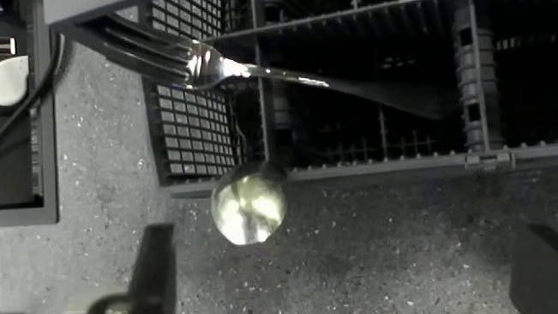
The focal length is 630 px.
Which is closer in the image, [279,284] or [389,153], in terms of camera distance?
[389,153]

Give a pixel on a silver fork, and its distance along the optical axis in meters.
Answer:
(232, 69), 0.312 meters

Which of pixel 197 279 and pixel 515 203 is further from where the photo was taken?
pixel 197 279

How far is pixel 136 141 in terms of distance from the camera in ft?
1.511

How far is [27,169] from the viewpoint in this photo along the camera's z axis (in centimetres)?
49.1

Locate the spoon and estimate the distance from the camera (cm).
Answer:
(250, 209), 28.4 cm

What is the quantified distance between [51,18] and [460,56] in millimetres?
185

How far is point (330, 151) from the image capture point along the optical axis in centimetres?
37.5

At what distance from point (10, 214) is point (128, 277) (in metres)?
0.119

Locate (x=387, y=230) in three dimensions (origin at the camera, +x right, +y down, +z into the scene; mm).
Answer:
(67, 47, 404)

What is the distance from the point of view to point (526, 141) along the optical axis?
38.1 cm

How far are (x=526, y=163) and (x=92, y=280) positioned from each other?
0.318 m

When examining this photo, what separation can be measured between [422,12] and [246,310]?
23.0 cm

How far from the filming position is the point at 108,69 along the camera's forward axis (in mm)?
472

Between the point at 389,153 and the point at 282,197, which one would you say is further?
the point at 389,153

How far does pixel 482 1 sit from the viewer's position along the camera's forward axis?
29.4 centimetres

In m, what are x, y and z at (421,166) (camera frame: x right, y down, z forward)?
(0.065, 0.004, 0.298)

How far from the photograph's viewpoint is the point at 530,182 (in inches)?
15.08

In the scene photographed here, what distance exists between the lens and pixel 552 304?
5.74 inches
